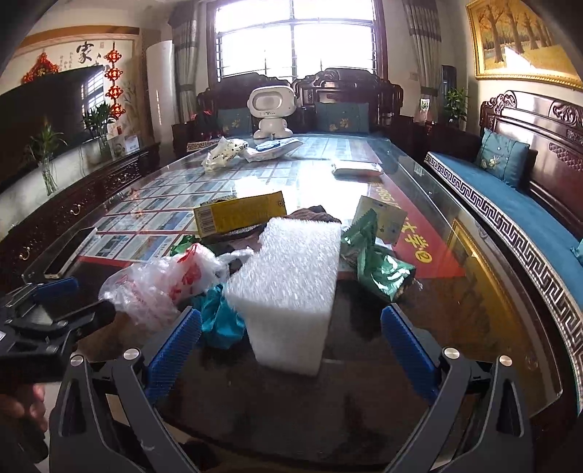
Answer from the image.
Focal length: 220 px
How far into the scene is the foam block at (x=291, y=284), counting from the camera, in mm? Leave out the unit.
115
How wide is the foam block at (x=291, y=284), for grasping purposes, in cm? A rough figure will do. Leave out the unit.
6
